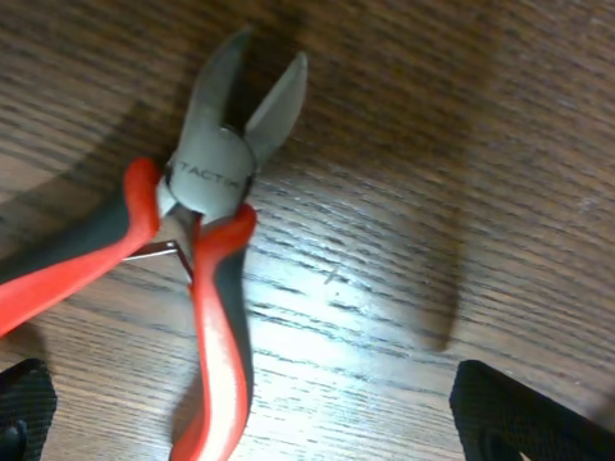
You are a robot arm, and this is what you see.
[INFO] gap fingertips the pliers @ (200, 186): 1.9in.
